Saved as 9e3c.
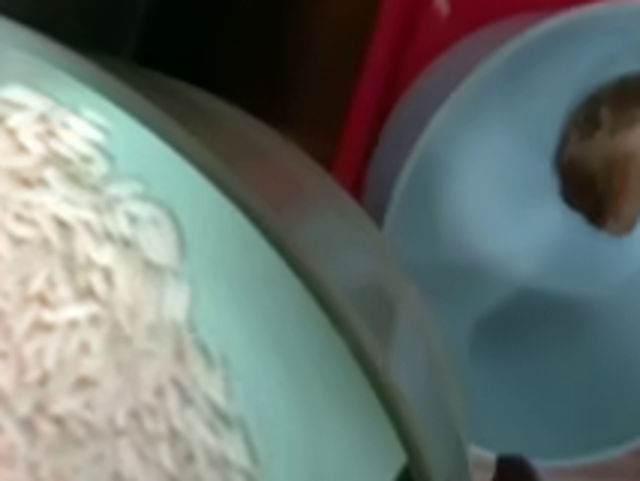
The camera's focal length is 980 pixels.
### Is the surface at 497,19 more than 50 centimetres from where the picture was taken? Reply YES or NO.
NO.

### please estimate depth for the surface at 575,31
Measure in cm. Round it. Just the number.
21

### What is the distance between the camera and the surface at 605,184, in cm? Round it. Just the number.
24

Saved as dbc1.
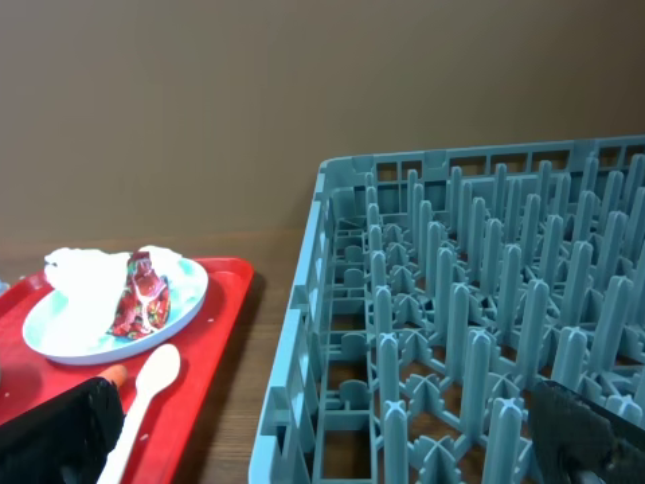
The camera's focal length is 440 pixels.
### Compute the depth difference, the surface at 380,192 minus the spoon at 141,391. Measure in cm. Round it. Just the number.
24

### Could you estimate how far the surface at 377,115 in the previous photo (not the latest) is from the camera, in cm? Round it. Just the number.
25

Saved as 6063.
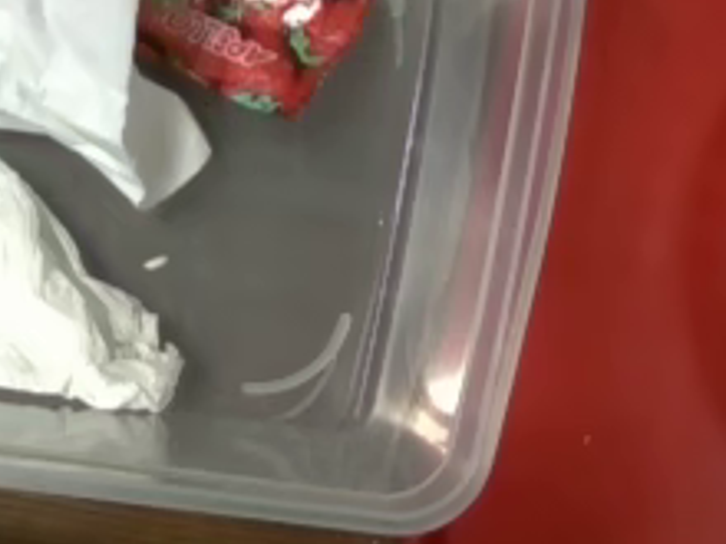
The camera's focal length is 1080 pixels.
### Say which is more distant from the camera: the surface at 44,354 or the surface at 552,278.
surface at 552,278

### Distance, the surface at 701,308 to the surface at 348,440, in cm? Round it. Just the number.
12

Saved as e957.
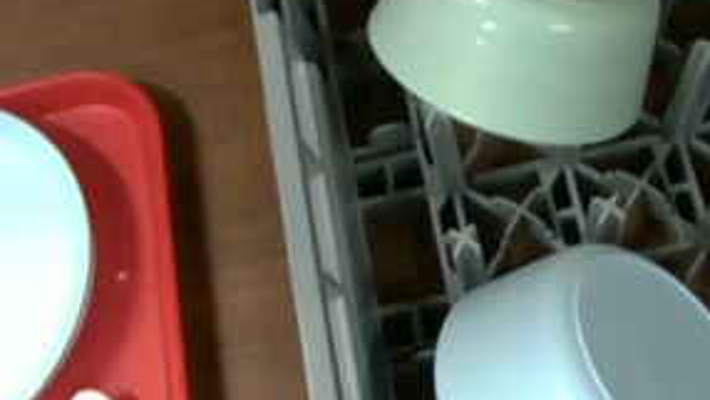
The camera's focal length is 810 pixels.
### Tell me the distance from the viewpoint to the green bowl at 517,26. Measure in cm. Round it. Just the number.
28

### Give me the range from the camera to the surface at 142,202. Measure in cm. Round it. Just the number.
42

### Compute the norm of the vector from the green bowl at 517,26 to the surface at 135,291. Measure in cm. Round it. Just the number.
23

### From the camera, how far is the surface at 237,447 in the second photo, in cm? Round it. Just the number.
31

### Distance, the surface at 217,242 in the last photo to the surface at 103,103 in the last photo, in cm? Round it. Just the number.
10

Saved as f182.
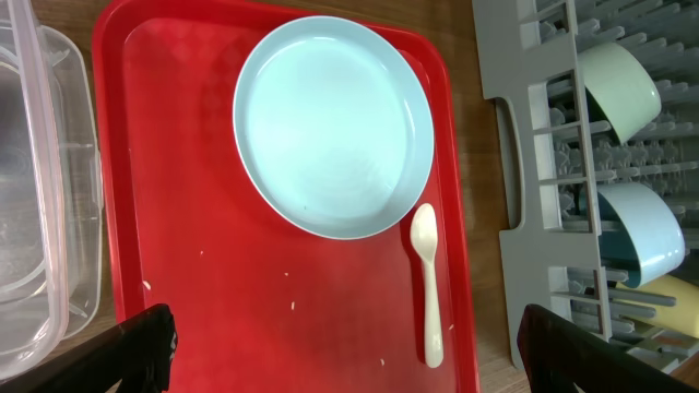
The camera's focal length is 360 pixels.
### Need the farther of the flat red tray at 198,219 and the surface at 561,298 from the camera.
surface at 561,298

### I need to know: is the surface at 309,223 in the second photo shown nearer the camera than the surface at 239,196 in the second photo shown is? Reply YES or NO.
YES.

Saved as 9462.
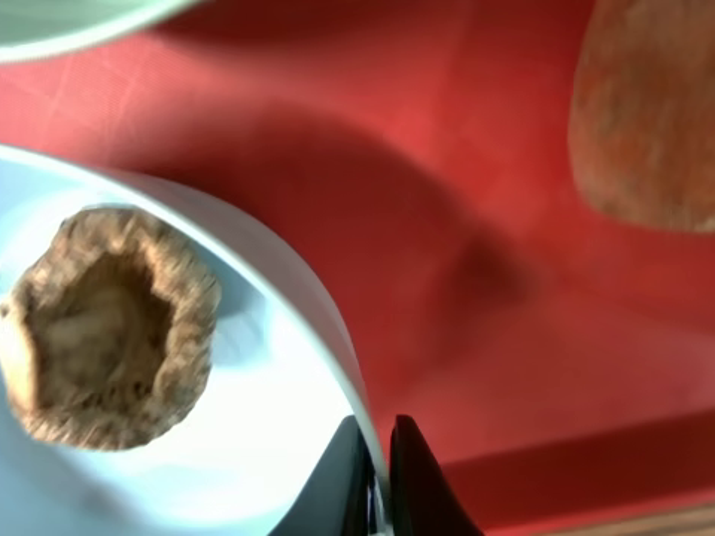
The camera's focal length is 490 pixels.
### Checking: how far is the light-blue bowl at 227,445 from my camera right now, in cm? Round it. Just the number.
12

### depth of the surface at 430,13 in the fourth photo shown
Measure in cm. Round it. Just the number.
29

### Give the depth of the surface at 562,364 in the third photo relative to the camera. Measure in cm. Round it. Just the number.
33

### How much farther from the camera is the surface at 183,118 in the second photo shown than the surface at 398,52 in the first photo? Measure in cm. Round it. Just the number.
34

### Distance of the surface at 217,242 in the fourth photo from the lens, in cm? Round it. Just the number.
41

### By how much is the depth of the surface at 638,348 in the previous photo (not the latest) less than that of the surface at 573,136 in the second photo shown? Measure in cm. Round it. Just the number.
16

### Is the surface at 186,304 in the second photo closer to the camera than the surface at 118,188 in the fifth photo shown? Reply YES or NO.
NO.

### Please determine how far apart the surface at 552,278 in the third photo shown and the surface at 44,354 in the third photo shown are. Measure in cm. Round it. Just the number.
15

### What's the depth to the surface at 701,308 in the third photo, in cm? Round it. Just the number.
34

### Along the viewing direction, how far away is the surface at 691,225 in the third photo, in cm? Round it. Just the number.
34

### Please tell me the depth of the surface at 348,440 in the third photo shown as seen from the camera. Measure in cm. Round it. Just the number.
32

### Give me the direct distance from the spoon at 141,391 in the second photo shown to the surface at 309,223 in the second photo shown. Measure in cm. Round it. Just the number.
20

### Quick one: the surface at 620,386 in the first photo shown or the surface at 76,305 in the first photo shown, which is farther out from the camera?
surface at 620,386 in the first photo shown

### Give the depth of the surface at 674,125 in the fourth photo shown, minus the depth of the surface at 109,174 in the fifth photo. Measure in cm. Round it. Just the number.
12

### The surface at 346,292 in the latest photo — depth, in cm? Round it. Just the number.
11

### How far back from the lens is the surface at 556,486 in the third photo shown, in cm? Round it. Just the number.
33

